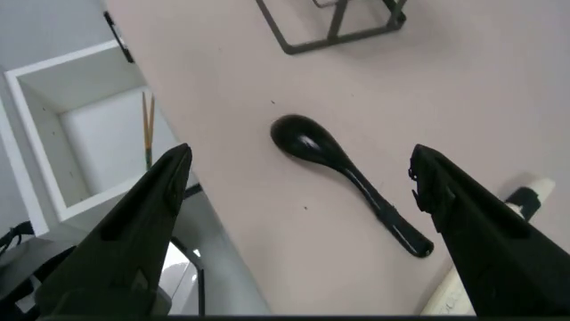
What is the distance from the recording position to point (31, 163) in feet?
1.58

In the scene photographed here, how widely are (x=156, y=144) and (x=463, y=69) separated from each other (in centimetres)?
60.8

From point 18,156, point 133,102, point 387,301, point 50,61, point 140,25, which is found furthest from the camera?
point 133,102

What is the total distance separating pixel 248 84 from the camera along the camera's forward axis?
277 millimetres

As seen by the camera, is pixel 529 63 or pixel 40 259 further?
pixel 40 259

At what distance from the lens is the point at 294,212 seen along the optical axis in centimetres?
23.7

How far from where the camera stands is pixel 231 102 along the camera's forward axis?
0.875ft

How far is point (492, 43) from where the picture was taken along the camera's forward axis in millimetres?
359

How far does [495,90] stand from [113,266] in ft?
1.31

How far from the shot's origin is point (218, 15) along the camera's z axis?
303 mm

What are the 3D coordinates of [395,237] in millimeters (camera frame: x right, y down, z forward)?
(95, 64, 239)

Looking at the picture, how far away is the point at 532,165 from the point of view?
29.5cm

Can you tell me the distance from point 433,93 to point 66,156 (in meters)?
0.68

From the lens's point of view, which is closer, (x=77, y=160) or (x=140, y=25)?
(x=140, y=25)

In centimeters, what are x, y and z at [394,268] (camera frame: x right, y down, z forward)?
(9.2, 8.7, 23.2)

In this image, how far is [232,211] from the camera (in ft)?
0.75

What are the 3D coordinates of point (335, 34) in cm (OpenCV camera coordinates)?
(5.6, -13.2, 30.0)

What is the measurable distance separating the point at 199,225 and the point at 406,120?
775 millimetres

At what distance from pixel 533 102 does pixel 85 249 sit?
17.28 inches

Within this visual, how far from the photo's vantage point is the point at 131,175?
64.5 cm

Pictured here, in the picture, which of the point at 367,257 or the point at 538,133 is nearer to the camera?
the point at 367,257

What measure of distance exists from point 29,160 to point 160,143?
23.9cm

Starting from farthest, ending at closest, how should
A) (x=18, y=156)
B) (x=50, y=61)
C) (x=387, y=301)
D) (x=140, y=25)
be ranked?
(x=50, y=61), (x=18, y=156), (x=140, y=25), (x=387, y=301)
